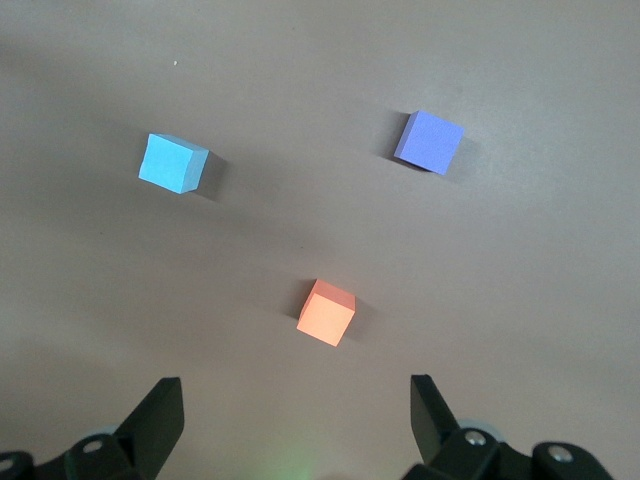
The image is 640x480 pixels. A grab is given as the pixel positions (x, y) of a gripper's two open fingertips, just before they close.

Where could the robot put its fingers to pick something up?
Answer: [[397, 131], [456, 154]]

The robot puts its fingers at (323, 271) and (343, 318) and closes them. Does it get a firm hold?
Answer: No

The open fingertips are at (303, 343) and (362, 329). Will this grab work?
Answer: No

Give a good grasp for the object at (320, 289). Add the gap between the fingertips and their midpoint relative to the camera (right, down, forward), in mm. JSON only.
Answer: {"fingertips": [[299, 298], [352, 322]], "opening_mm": 85, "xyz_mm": [5, 99, 560]}

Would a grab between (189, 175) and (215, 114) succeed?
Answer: No

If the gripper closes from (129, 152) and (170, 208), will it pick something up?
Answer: No

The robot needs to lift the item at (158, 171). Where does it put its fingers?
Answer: [[159, 188], [197, 137]]

